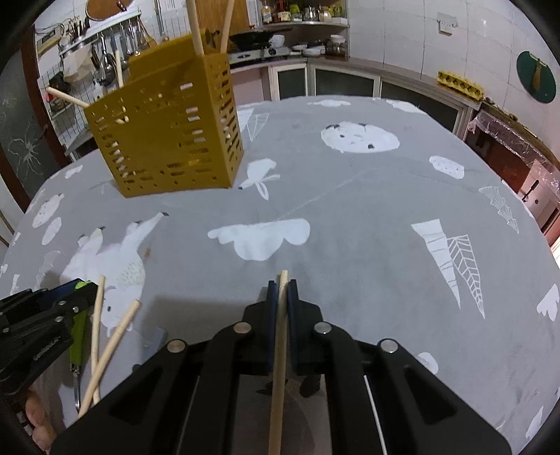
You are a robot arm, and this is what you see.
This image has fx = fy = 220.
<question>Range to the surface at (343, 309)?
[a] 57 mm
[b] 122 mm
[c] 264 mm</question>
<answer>[b] 122 mm</answer>
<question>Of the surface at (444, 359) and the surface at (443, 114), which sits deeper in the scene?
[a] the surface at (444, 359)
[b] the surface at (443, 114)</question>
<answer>[b] the surface at (443, 114)</answer>
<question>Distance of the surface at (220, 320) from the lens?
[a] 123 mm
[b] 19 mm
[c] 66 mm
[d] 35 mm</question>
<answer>[a] 123 mm</answer>
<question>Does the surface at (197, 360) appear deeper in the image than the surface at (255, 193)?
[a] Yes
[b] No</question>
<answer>[b] No</answer>
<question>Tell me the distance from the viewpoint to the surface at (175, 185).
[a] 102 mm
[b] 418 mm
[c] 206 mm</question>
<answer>[c] 206 mm</answer>
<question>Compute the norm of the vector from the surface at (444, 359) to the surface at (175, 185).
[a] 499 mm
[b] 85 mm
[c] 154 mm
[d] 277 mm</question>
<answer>[d] 277 mm</answer>
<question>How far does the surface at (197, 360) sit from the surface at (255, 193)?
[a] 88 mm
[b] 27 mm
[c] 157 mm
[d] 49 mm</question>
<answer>[c] 157 mm</answer>
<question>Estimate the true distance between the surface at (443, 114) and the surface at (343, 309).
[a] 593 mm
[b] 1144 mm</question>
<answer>[b] 1144 mm</answer>
